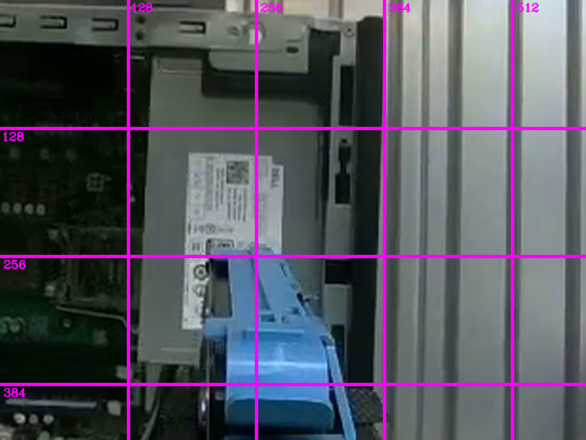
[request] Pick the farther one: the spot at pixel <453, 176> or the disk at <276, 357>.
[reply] the spot at pixel <453, 176>
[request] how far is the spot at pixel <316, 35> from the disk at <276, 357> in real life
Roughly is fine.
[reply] around 218 millimeters
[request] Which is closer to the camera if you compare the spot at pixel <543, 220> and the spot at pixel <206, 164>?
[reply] the spot at pixel <206, 164>
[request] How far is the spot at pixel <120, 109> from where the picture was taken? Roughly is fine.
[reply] around 464 millimeters
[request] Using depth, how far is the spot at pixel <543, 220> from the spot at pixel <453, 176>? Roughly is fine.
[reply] around 66 millimeters
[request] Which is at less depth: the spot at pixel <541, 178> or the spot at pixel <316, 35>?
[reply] the spot at pixel <316, 35>
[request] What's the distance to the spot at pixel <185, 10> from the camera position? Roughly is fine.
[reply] around 316 millimeters
